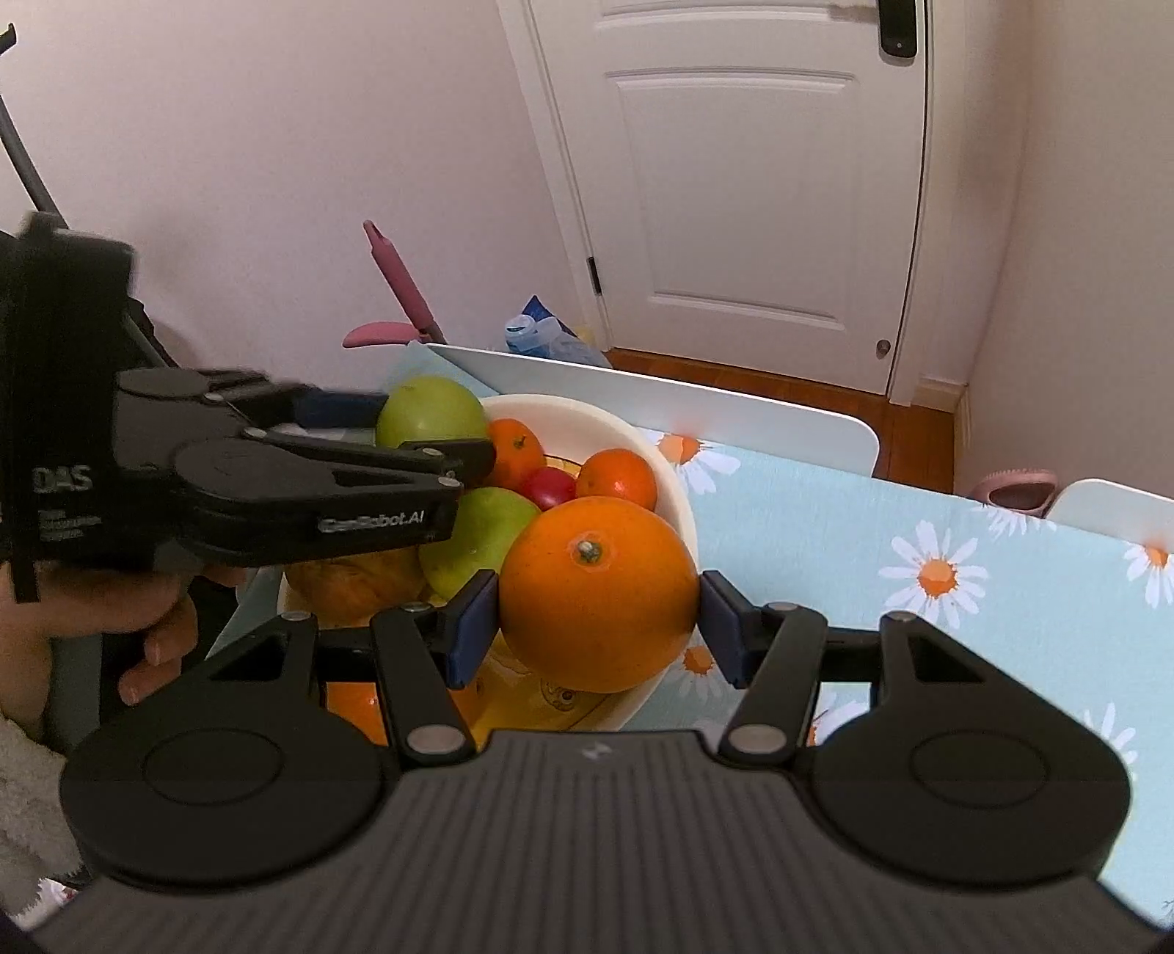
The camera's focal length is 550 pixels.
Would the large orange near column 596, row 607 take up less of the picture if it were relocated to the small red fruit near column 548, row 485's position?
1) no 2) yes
2
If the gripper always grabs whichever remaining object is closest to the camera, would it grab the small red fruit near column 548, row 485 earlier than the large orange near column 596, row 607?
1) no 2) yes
1
